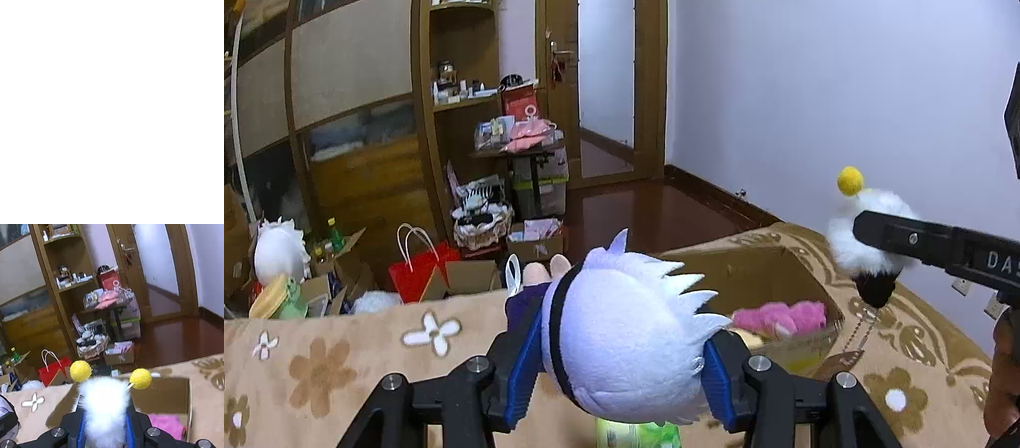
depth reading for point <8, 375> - 100.4cm
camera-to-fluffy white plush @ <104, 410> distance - 9.2cm
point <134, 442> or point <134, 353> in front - point <134, 442>
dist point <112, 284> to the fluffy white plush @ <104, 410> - 171.0cm
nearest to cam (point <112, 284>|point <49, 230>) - point <49, 230>
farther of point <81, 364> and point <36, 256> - point <36, 256>
